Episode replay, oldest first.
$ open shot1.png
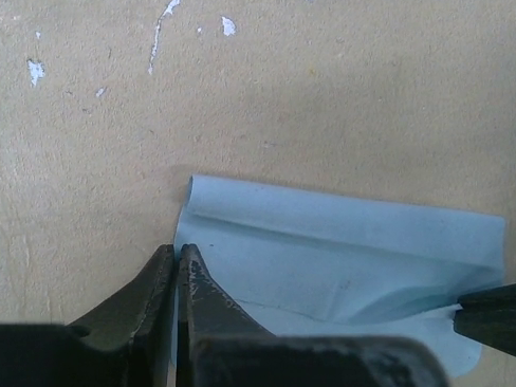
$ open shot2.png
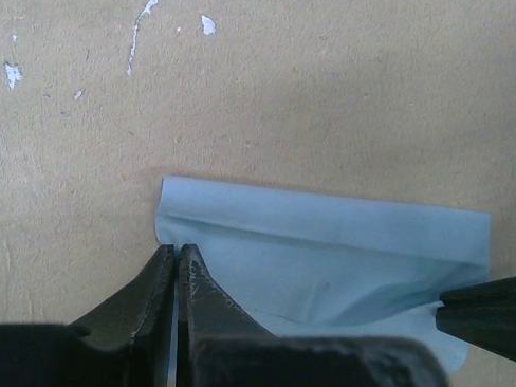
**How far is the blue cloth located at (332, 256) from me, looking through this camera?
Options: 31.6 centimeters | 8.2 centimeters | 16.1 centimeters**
16.1 centimeters

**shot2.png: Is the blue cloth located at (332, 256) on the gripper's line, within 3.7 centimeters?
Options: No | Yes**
No

